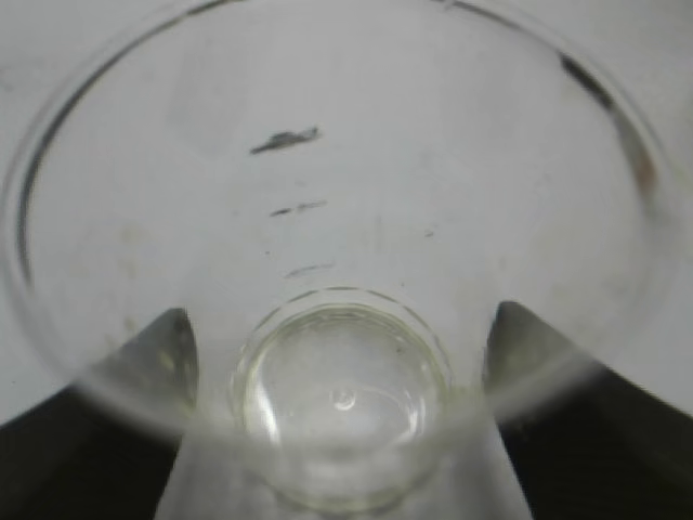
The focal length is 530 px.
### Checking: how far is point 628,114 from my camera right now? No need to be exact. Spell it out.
Nineteen centimetres

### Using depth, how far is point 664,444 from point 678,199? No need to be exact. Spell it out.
Thirteen centimetres

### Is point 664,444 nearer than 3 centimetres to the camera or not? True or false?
False

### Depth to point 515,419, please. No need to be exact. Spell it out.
Eleven centimetres

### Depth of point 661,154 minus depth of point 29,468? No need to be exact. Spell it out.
Twelve centimetres

